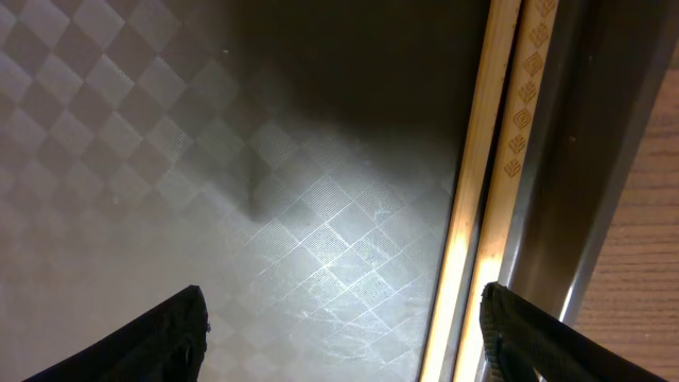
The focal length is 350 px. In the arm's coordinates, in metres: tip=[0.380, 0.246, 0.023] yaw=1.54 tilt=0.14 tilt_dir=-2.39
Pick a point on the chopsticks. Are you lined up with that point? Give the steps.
Chopsticks: pixel (502, 196)
Spot straight below the gripper: (345, 258)
Offset right in the picture: about 0.049 m
Offset up in the picture: about 0.028 m
Picture right, in the arm's axes = (cos(yaw), sin(yaw)) = (cos(1.54), sin(1.54)) = (0.031, 1.000)
Picture up, in the arm's axes = (-sin(yaw), cos(yaw)) = (-1.000, 0.031)
Move = offset right * picture right + offset up * picture up = 0.049 * (0.031, 1.000) + 0.028 * (-1.000, 0.031) = (-0.026, 0.050) m
New position = tip + move = (0.380, 0.246) + (-0.026, 0.050) = (0.354, 0.296) m
Length of the move = sqrt((-0.026)^2 + 0.050^2) = 0.056 m
Lined up (within 0.02 m)? 0.056 >= 0.02, so no
